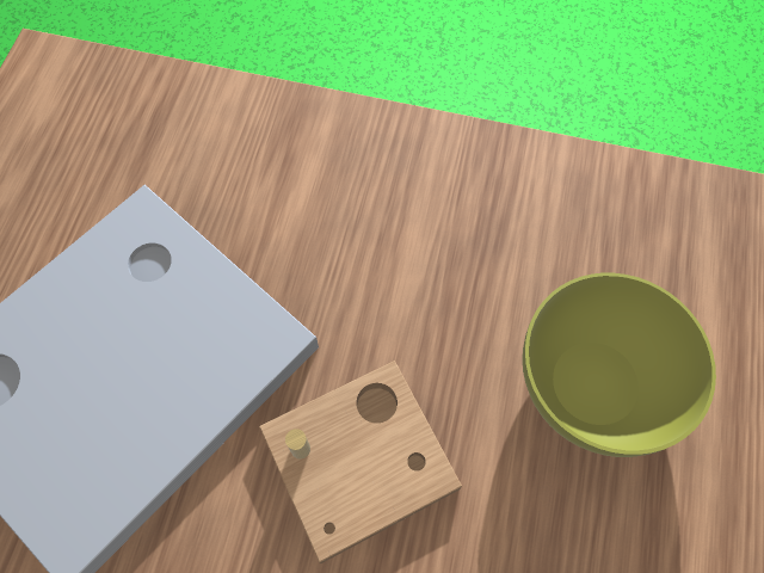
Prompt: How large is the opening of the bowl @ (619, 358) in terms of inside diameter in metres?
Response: 0.09

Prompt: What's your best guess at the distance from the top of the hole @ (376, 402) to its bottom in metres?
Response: 0.01

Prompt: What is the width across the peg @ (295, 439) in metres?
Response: 0.01

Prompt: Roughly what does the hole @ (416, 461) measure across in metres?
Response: 0.01

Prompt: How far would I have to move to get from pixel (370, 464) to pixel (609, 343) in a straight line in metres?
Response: 0.14

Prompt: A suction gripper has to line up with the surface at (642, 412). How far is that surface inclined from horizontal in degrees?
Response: 42

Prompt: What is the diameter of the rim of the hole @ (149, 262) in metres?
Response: 0.02

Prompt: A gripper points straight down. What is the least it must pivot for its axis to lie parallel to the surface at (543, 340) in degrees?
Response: 37

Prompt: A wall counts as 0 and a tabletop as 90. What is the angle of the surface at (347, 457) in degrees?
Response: 90

